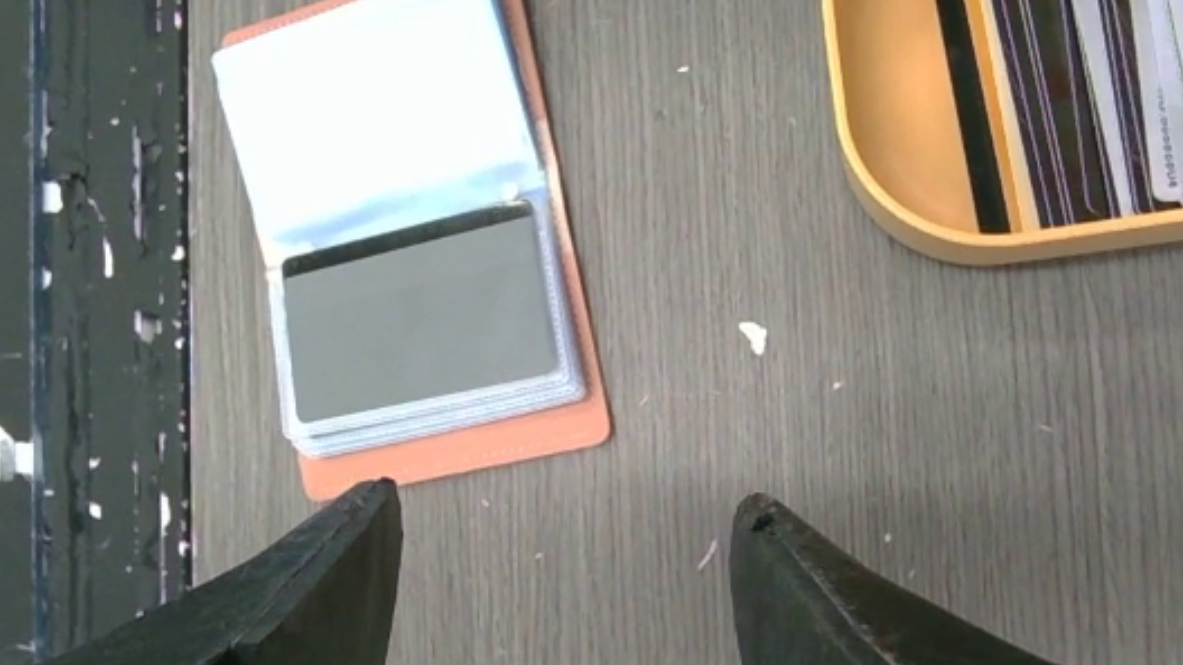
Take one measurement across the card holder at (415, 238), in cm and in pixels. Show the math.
Real size ≈ 9.8 cm
Opposite edges: (249, 184), (547, 124)
Size in pixels = √((547 - 249)² + (184 - 124)²) = 304 px
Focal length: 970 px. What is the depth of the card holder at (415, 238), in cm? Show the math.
Distance from the camera = focal length × real size / size in pixels = 970 × 9.8 / 304 = 31.3 cm
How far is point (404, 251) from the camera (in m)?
0.296
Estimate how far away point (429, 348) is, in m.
0.291
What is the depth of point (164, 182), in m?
0.336
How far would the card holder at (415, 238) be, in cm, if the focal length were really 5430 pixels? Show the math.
Distance from the camera = focal length × real size / size in pixels = 5430 × 9.8 / 304 = 175.0 cm
